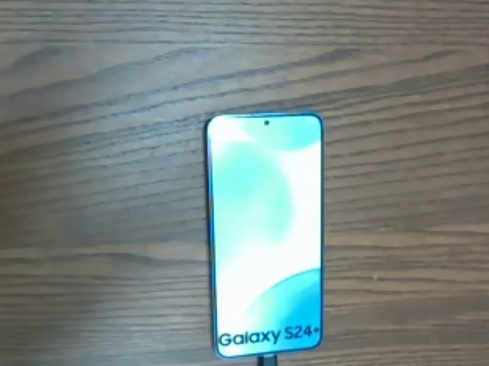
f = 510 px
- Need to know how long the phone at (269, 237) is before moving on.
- 0.156 meters or so.
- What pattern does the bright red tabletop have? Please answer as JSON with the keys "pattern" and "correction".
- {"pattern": "wood grain", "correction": "The tabletop is brown, not bright red."}
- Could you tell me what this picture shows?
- A smartphone with a lit blue, green and white screen reading "Galaxy S24+" lies upright in the frame on a brown wood-grain surface, with something dark, like a plug, at its bottom edge.
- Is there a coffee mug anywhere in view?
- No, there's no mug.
